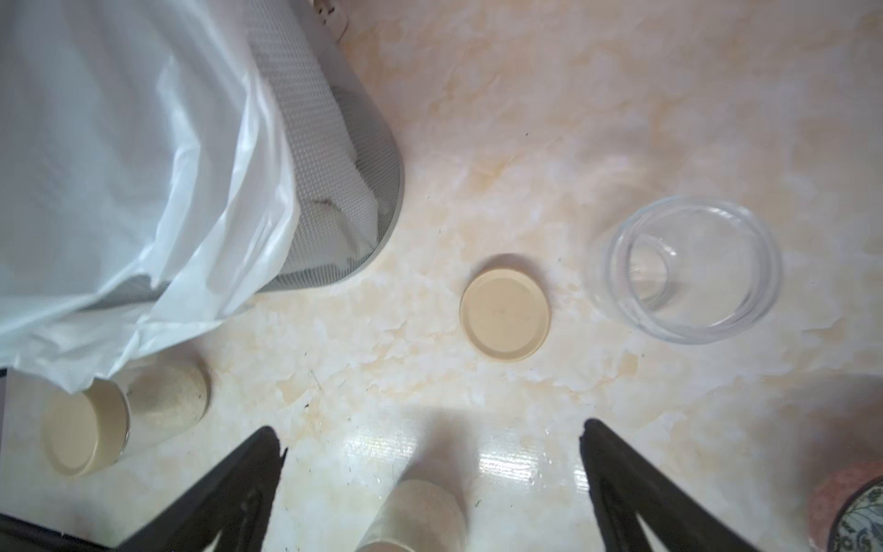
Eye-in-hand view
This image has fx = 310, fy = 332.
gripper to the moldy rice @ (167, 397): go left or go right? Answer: left
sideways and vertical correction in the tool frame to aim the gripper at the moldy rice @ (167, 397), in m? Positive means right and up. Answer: -0.295, -0.189
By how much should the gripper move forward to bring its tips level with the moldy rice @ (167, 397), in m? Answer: 0.182
